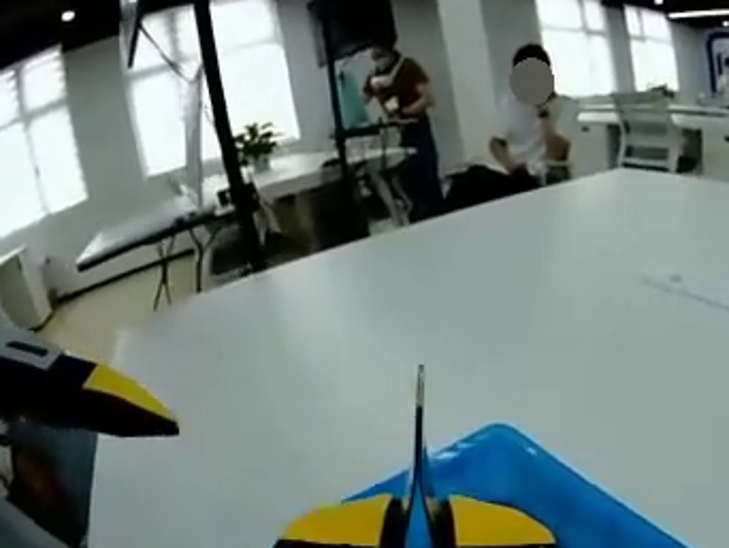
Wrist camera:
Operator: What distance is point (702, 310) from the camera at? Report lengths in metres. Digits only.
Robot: 0.34
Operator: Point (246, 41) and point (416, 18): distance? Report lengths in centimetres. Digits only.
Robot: 179
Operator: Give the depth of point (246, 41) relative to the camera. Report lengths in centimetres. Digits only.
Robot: 382
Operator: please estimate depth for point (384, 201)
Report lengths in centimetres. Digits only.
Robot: 239
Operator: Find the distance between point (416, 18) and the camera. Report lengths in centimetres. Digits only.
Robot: 421
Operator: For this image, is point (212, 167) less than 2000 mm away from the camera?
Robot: no
